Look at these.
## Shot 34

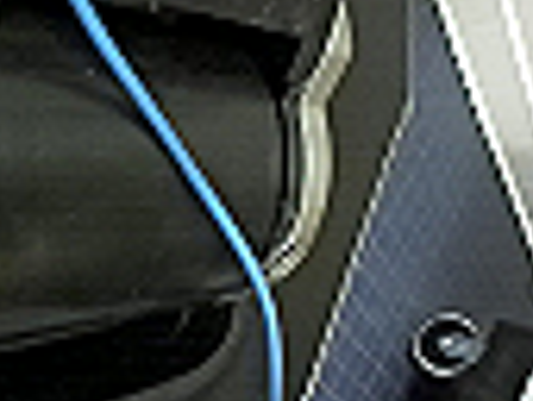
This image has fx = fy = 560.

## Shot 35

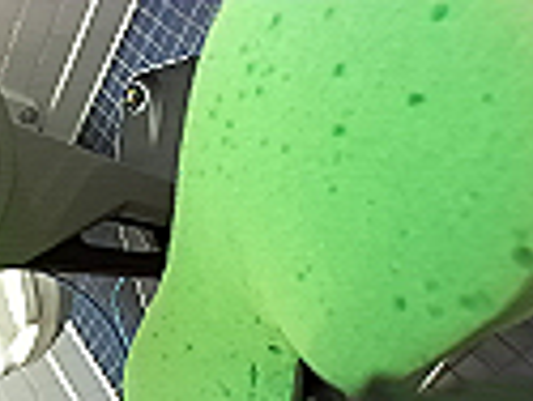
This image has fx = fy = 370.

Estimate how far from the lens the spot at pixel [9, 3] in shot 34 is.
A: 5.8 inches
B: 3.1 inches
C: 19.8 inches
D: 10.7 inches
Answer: A
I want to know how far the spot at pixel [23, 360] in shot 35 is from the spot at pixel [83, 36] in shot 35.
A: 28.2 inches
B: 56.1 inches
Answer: A
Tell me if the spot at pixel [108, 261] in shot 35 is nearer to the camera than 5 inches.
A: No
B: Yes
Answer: A
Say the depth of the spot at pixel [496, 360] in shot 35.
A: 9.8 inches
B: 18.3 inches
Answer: B
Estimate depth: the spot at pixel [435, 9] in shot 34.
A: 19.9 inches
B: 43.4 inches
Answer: B
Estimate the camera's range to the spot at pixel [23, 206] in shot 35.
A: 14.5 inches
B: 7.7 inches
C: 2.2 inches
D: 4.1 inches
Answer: B
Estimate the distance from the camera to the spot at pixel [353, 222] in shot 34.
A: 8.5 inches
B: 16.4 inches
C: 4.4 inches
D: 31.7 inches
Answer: B
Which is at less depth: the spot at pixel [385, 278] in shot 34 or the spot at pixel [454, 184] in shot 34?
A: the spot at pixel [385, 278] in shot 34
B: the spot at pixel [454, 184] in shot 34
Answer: A
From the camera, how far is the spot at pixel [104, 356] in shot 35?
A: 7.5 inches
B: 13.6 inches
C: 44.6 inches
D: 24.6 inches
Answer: C
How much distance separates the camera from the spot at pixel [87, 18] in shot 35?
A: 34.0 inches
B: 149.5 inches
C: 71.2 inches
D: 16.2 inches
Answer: A
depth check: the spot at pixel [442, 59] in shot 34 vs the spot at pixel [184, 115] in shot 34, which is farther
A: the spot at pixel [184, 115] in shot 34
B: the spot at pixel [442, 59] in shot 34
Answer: B
